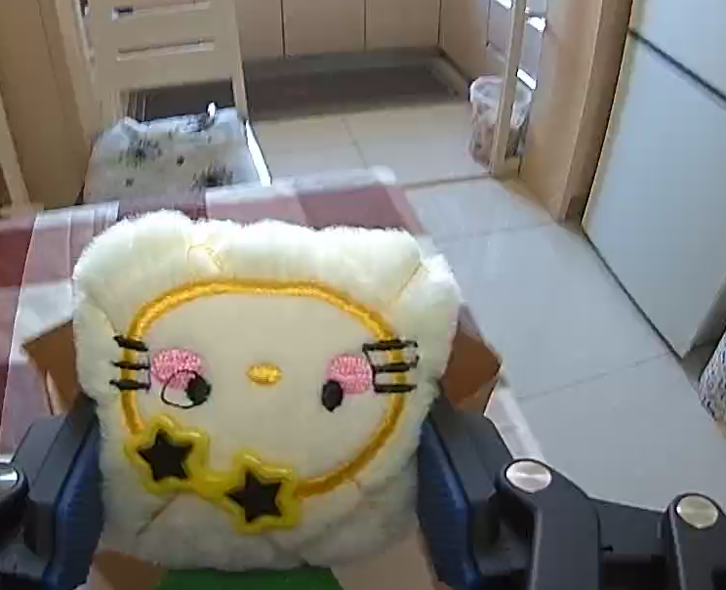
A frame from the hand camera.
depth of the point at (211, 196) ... 68.6cm.
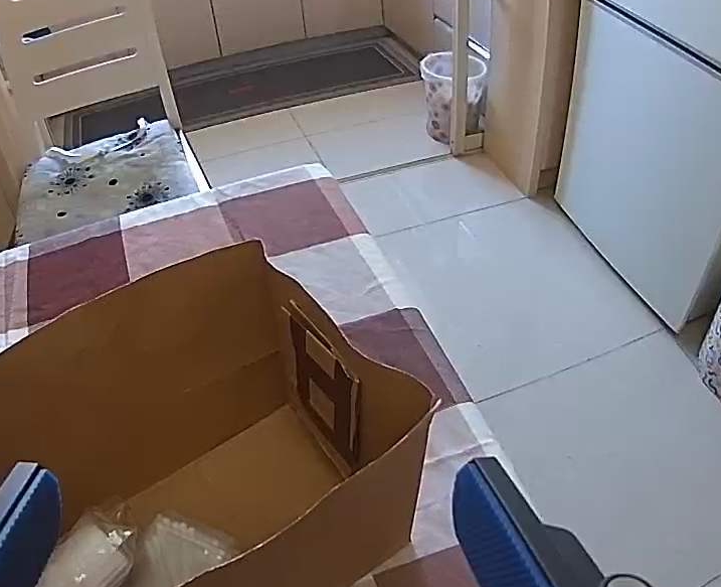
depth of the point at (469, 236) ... 173.0cm.
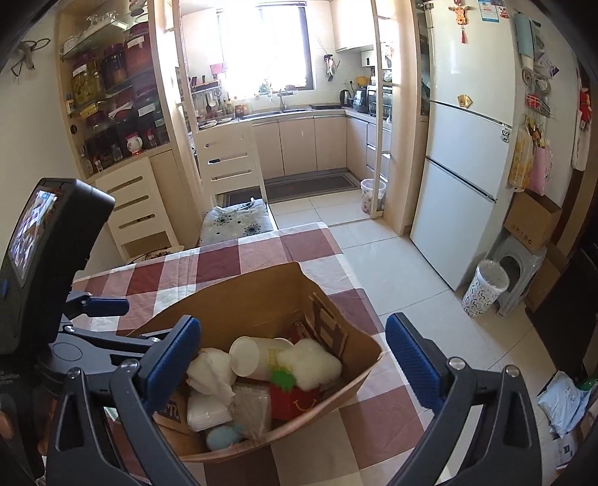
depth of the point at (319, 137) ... 234.6cm.
